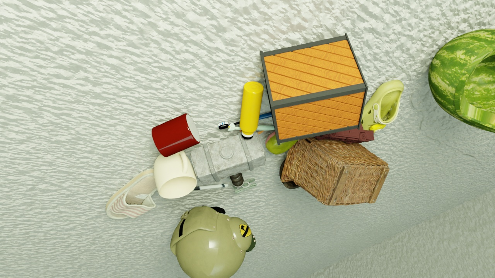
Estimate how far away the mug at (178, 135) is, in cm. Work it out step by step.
Edge pixels: (154, 144), (196, 126)
Real size across the line of sight ≈ 10.2 cm
Apparent size = √((196 - 154)² + (144 - 126)²) = 46 px
Focal length ≈ 350 px
Distance = focal length · real size / apparent size = 350 · 10.2 / 46 = 77.6 cm
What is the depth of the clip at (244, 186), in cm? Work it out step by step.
Edge pixels: (233, 188), (255, 180)
Real size across the line of sight ≈ 7.6 cm
Apparent size = √((255 - 233)² + (188 - 180)²) = 23 px
Distance = focal length · real size / apparent size = 350 · 7.6 / 23 = 115.7 cm
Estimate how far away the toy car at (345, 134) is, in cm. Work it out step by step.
Edge pixels: (316, 139), (372, 130)
Real size across the line of sight ≈ 15.4 cm
Apparent size = √((372 - 316)² + (139 - 130)²) = 57 px
Distance = focal length · real size / apparent size = 350 · 15.4 / 57 = 94.6 cm
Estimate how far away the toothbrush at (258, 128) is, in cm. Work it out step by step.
Edge pixels: (228, 127), (274, 127)
Real size across the line of sight ≈ 11.5 cm
Apparent size = 274 - 228 = 46 px
Distance = focal length · real size / apparent size = 350 · 11.5 / 46 = 87.5 cm
